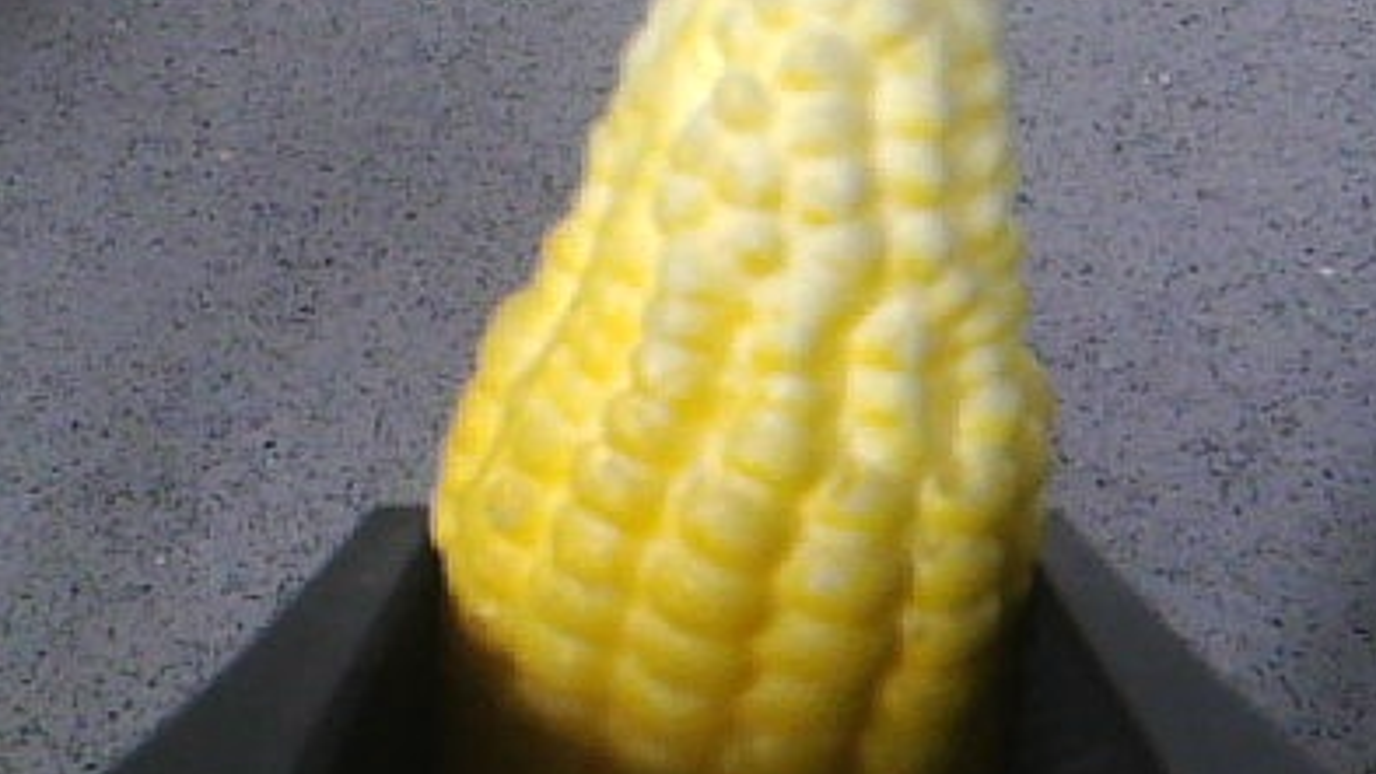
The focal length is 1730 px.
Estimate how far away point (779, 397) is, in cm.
9.8
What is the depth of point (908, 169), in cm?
9.7
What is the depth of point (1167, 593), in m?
0.427
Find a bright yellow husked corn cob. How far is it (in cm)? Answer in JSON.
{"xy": [744, 478], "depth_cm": 9.8}
